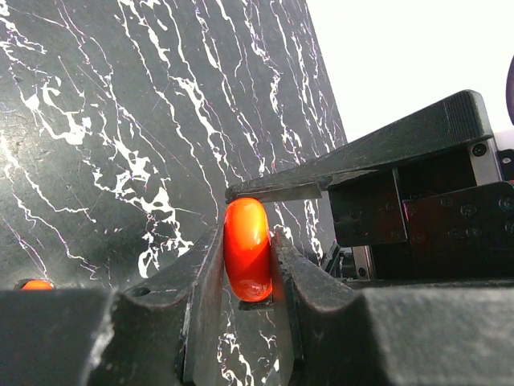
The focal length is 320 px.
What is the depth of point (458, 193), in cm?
14.4
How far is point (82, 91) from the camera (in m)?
0.22
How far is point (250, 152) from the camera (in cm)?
38.0
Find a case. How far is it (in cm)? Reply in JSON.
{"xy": [247, 245], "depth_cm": 13.3}
